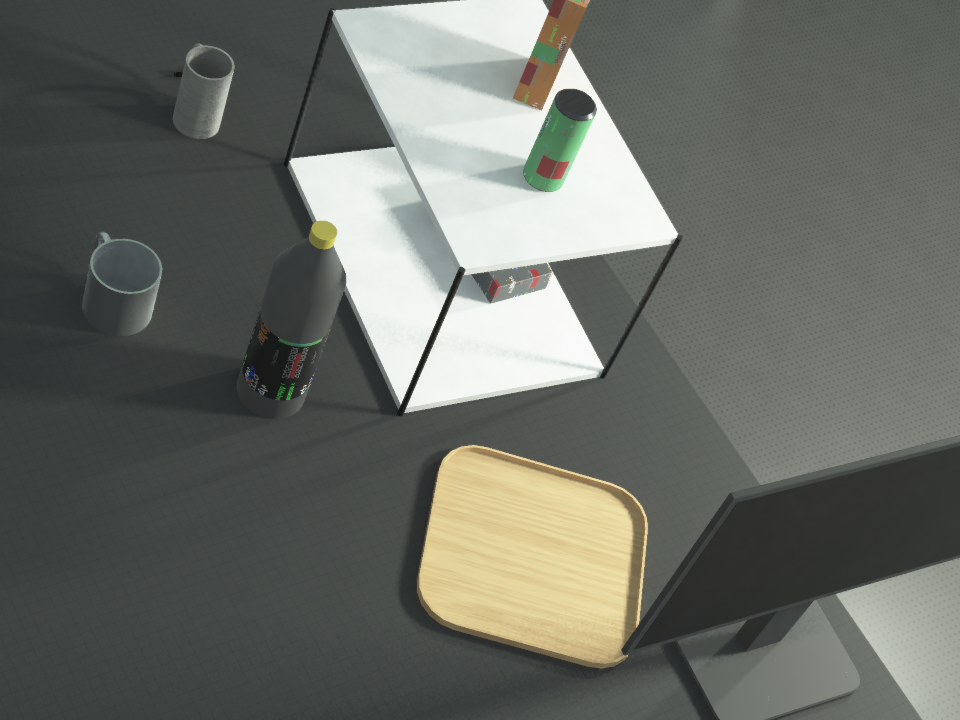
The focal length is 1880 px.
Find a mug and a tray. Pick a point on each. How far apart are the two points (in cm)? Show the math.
Mug: pixel (203, 91), depth ≈ 252.9 cm
Tray: pixel (533, 556), depth ≈ 232.6 cm
Gap in the image plane ≈ 74.8 cm
Depth gap = 252.9 − 232.6 = 20.3 cm
Distance = √(gap in the image plane² + depth gap²) = √(74.8² + 20.3²) = 77.5 cm
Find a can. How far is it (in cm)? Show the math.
Pixel: (559, 139)
Edges: (539, 131), (579, 149)
Span in the image = √((579 − 539)² + (149 − 131)²) = 44 px
True span ≈ 5.3 cm
Depth = focal length × true span ÷ span in the image = 1880 × 5.3 ÷ 44 = 226.5 cm
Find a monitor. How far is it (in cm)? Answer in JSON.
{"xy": [794, 567], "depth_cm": 211.1}
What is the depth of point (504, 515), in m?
2.35
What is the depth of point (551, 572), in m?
2.32
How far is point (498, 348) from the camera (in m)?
2.51
